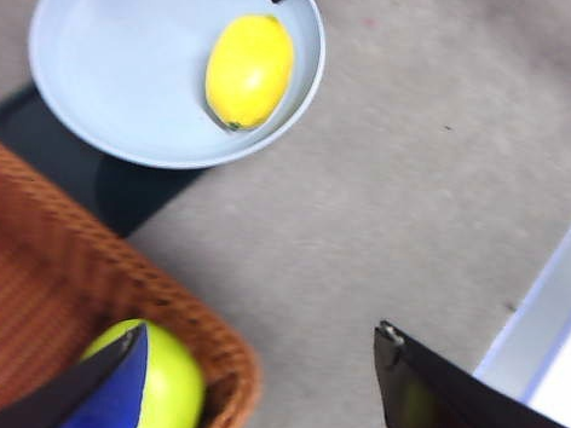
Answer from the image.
Input: How far does the light blue plate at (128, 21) lie from the point of view of this shot in centimeters? Reply in plain English.
Output: About 49.9 centimeters from the camera.
Input: How far does the lemon at (252, 55) lie from the point of view of this shot in centimeters? Reply in plain English.
Output: About 42.9 centimeters from the camera.
Input: Alignment to the light blue plate, two components please: lateral and vertical. Measure in centimeters. Reply in plain English.
Output: Roughly 12.1 centimeters to the left and 7.5 centimeters up.
